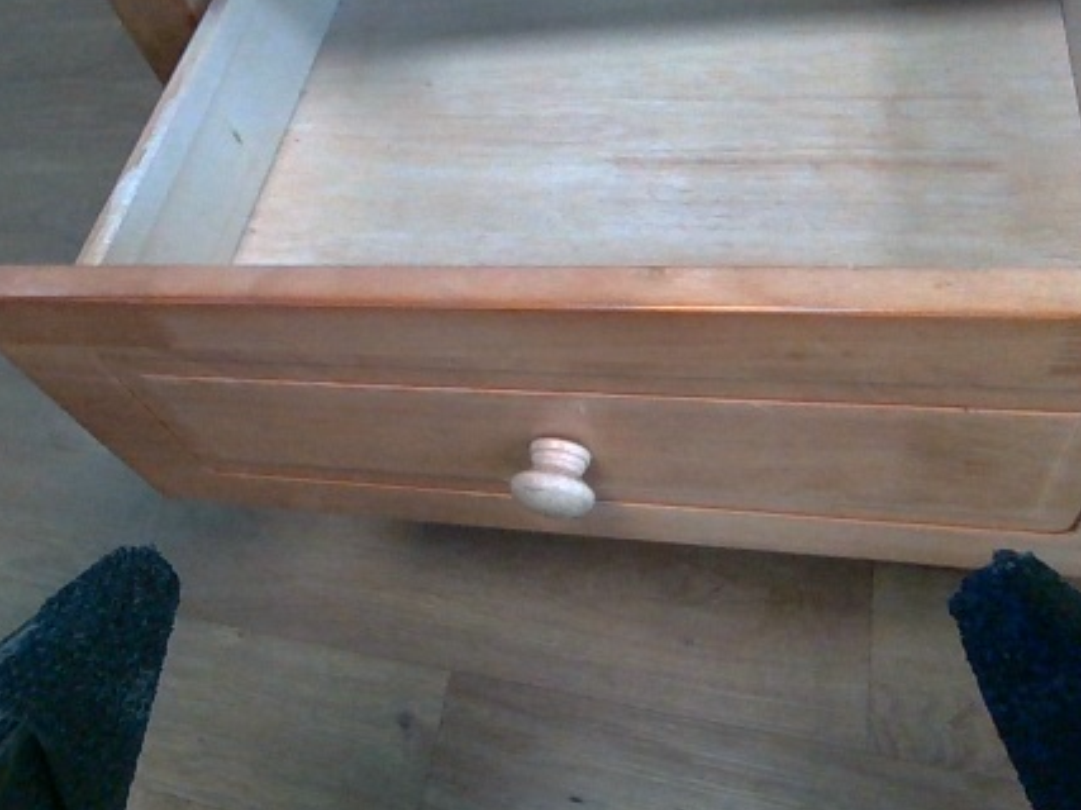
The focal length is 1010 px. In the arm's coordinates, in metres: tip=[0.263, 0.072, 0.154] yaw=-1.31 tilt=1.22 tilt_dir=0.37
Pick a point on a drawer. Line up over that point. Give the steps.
Drawer: at (540, 292)
Where the gripper would land: below the image
Offset right in the image: about -0.015 m
Offset up in the image: about 0.125 m
Image right, in the arm's axes = (cos(yaw), sin(yaw)) = (cos(-1.31), sin(-1.31)) = (0.258, -0.966)
Image up, in the arm's axes = (-sin(yaw), cos(yaw)) = (0.966, 0.258)
Move = offset right * image right + offset up * image up = -0.015 * (0.258, -0.966) + 0.125 * (0.966, 0.258) = (0.117, 0.047) m
Target = tip + move = (0.263, 0.072) + (0.117, 0.047) = (0.380, 0.119) m
Length of the move = sqrt(0.117^2 + 0.047^2) = 0.126 m
Lined up to begin with (within 0.02 m)? 0.126 >= 0.02, so no
